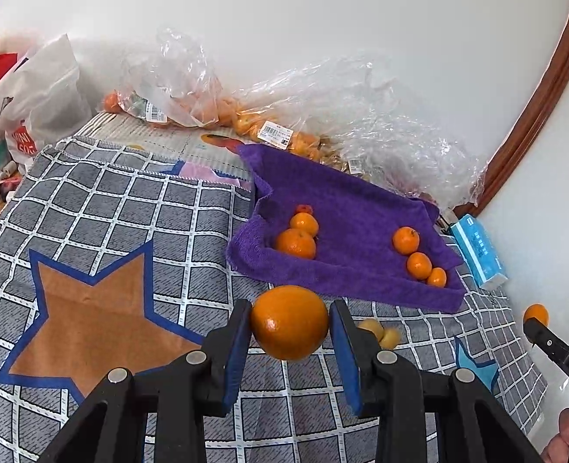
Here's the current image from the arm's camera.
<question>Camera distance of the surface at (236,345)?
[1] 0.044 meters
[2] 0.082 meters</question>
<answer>[2]</answer>
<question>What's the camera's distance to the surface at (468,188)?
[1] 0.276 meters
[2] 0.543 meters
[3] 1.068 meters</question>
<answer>[2]</answer>
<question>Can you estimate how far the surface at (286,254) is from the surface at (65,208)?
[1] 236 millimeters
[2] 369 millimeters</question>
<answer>[1]</answer>
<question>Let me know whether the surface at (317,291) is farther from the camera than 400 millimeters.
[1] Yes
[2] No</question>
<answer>[2]</answer>
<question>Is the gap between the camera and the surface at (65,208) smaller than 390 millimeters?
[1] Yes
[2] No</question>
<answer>[1]</answer>
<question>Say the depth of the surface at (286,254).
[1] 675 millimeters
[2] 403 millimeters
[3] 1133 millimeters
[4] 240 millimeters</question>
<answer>[4]</answer>
